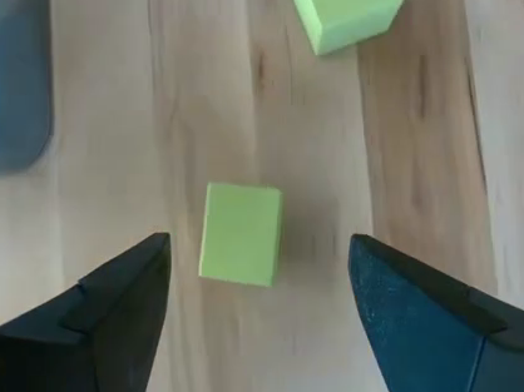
- What's the actual width across the light green block?
a) 3 centimeters b) 1 centimeter
- a
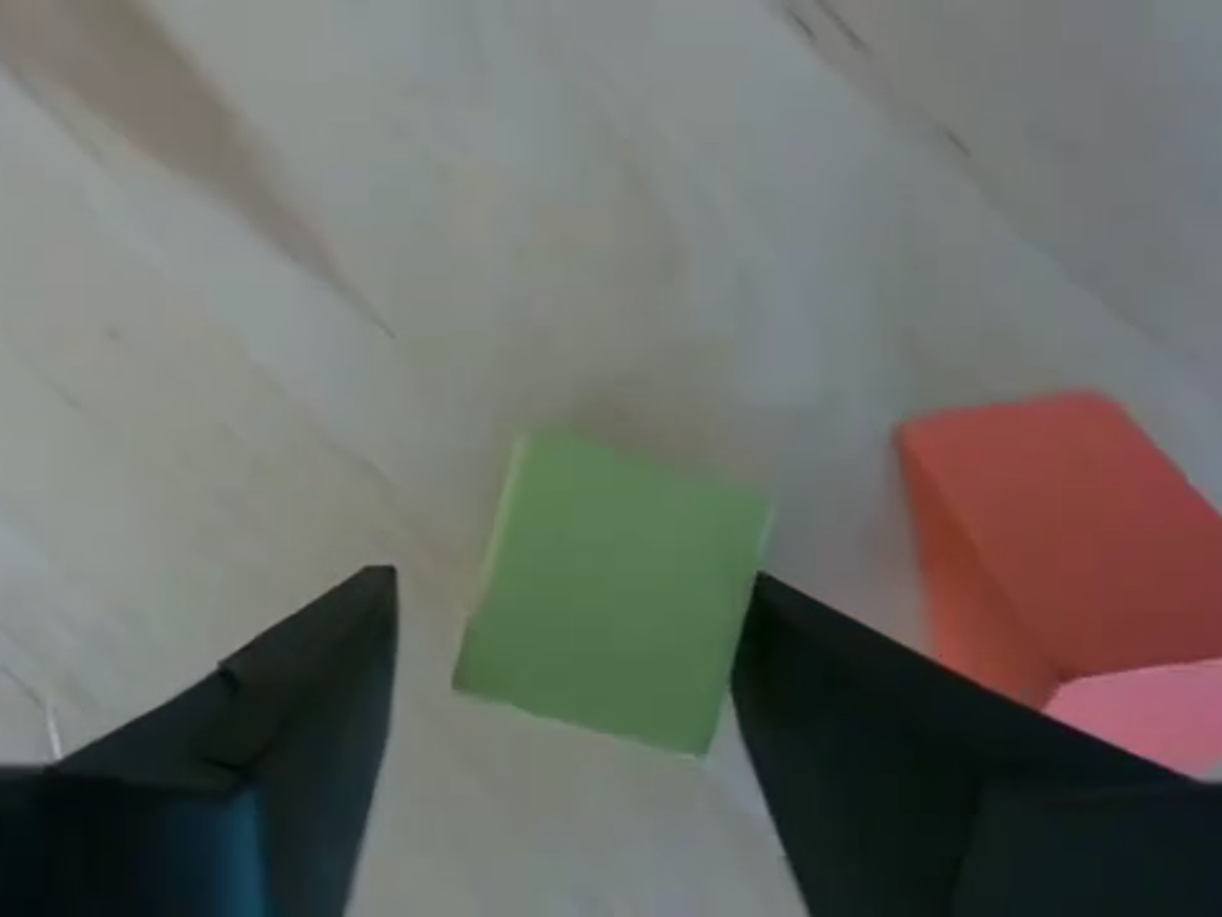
- What's the actual width across the light green cube?
a) 3 centimeters b) 1 centimeter
- a
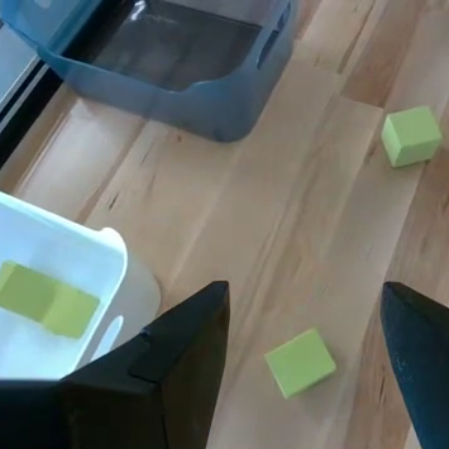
- What's the actual width across the green cube?
a) 4 centimeters b) 8 centimeters
- a
